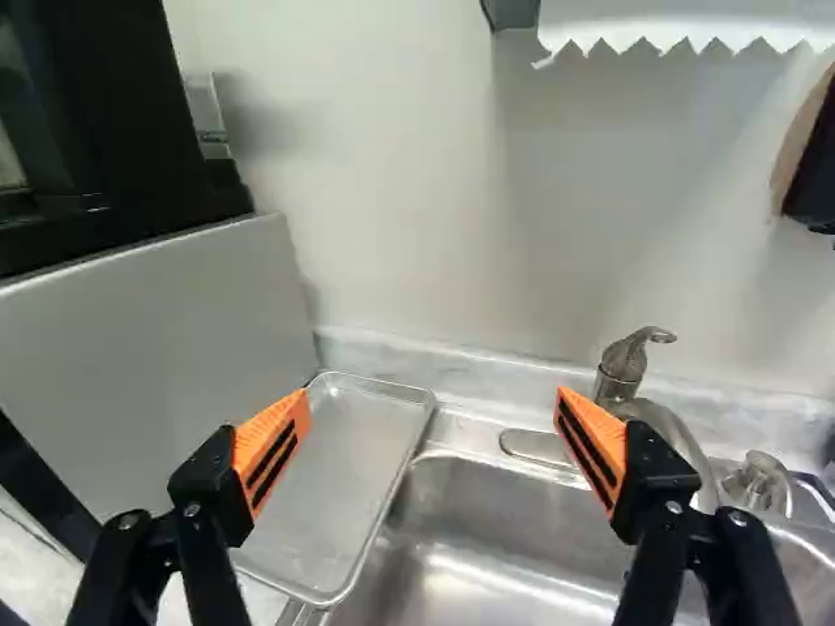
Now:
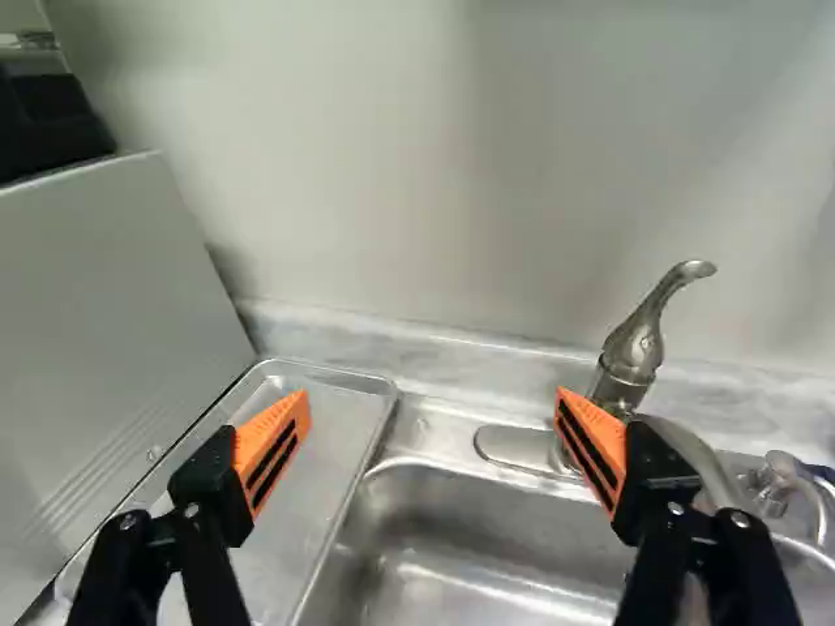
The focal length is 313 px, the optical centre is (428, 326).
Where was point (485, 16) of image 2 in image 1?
[513, 135]
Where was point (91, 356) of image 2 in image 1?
[226, 349]
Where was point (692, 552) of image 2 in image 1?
on the gripper
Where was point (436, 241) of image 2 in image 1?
[472, 279]
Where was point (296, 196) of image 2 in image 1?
[368, 244]
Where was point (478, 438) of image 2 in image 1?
[502, 439]
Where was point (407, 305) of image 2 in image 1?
[445, 329]
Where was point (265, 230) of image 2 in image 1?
[339, 268]
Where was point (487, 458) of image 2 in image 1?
[510, 453]
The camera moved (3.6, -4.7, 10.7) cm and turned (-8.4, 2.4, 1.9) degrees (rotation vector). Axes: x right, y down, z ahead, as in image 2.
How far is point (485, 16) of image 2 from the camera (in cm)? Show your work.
Same point in image 1: (513, 135)
Lens distortion: too large to triangulate
Estimated depth ≈ 24.7 cm
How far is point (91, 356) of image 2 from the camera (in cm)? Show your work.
Same point in image 1: (226, 349)
Lens distortion: too large to triangulate
Estimated depth ≈ 28.0 cm
